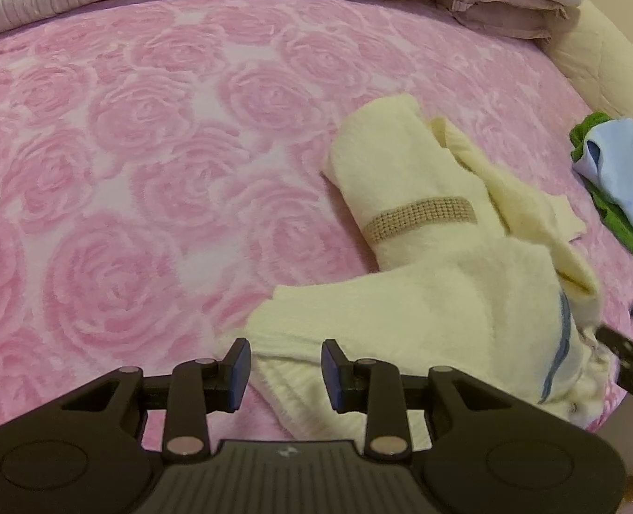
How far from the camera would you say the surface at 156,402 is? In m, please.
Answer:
0.084 m
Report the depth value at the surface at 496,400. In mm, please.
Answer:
75 mm
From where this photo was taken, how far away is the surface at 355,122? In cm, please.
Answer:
32.8 cm
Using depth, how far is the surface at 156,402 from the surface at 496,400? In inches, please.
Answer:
3.6 in
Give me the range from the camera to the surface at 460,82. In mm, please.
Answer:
509 mm
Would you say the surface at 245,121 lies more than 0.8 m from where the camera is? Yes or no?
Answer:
no
